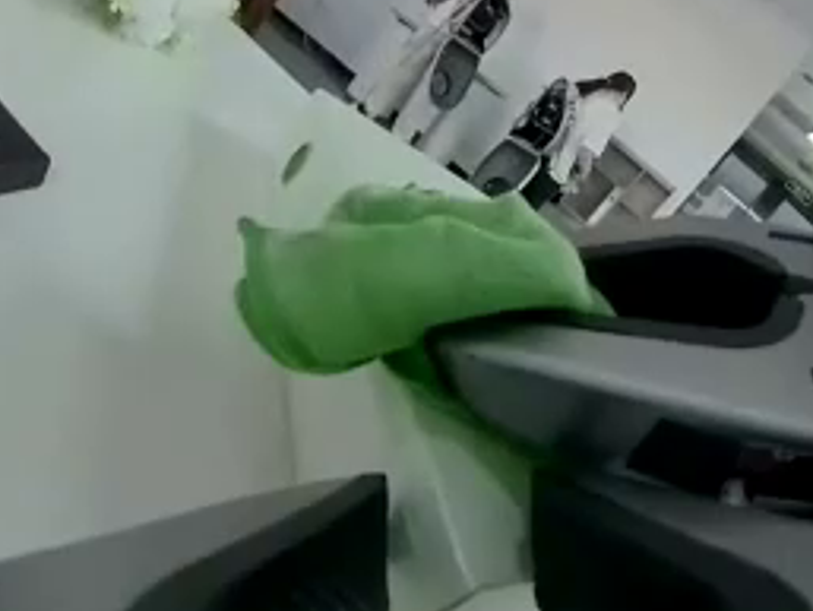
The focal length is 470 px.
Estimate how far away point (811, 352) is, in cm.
9.1
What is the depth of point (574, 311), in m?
0.119
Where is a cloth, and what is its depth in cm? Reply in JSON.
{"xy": [397, 277], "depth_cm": 10.3}
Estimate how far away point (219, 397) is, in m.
0.146
